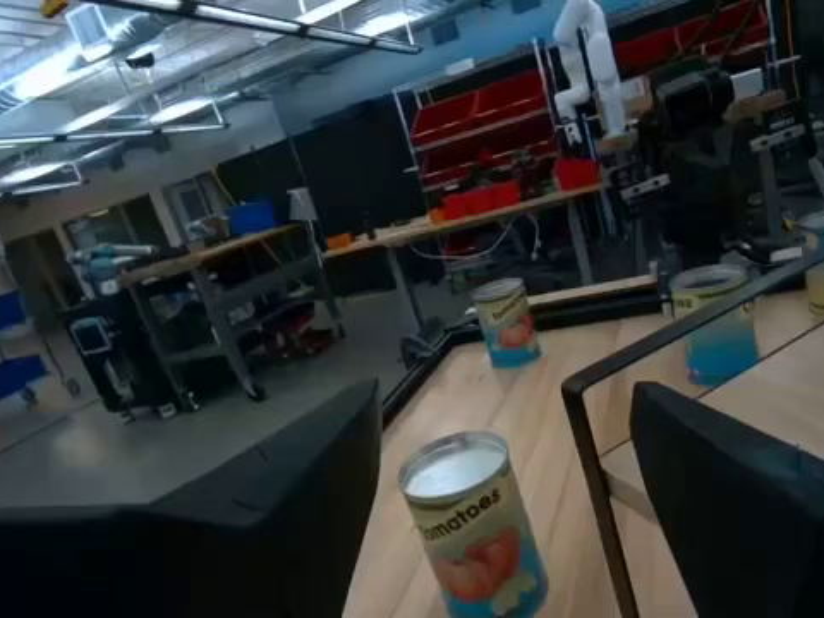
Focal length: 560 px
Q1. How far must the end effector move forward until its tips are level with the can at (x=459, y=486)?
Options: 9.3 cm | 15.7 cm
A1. 15.7 cm

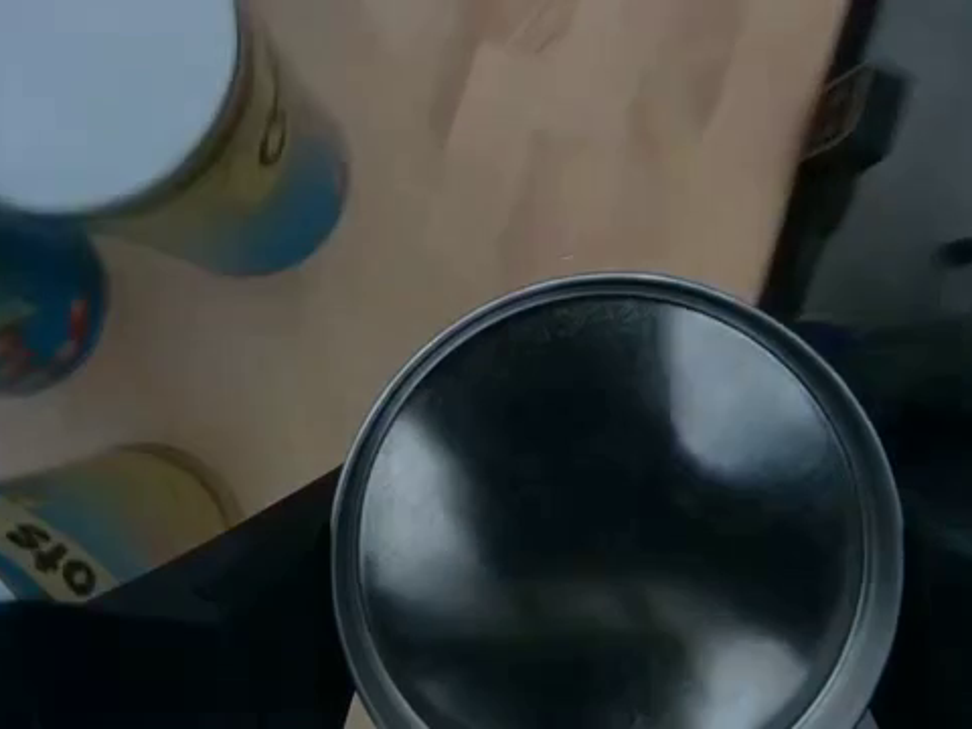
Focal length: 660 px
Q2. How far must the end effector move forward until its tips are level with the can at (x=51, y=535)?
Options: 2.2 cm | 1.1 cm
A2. 2.2 cm

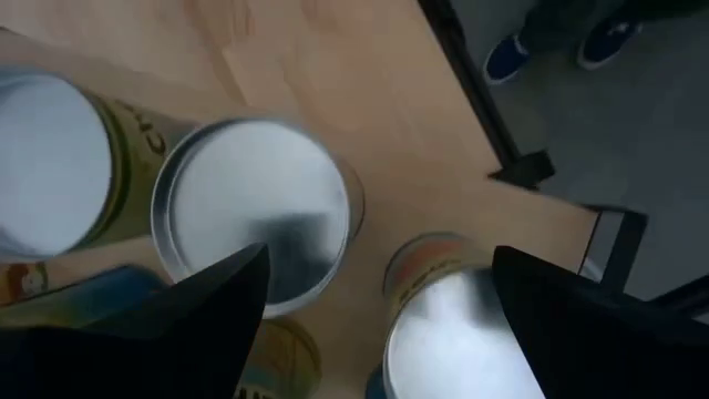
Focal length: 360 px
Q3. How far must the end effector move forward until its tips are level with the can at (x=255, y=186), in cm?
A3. 1.8 cm

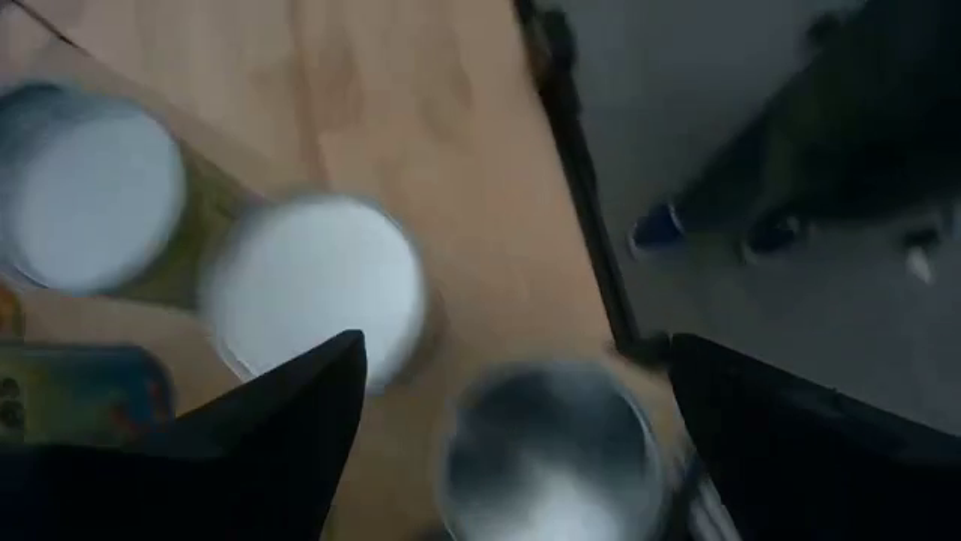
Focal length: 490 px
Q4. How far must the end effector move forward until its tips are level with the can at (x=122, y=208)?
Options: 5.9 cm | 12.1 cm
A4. 5.9 cm

